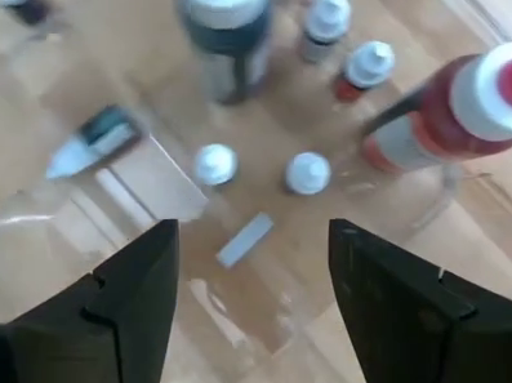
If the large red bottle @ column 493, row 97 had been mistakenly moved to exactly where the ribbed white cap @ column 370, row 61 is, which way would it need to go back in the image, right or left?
right
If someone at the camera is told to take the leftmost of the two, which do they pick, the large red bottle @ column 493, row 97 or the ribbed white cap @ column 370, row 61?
the ribbed white cap
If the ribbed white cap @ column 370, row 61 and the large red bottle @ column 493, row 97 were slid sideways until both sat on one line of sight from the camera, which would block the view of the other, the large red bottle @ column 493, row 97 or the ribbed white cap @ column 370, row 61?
the large red bottle
